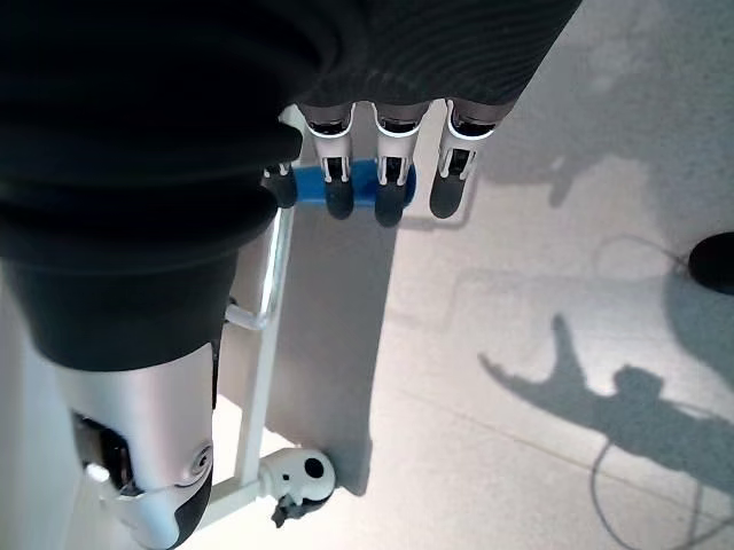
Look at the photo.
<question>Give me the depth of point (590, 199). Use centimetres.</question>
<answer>48.4 cm</answer>
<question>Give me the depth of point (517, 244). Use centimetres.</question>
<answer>53.7 cm</answer>
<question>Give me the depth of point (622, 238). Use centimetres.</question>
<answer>46.4 cm</answer>
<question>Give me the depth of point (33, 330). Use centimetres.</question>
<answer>6.0 cm</answer>
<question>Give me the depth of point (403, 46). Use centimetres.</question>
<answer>6.4 cm</answer>
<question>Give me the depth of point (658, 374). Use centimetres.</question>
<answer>44.3 cm</answer>
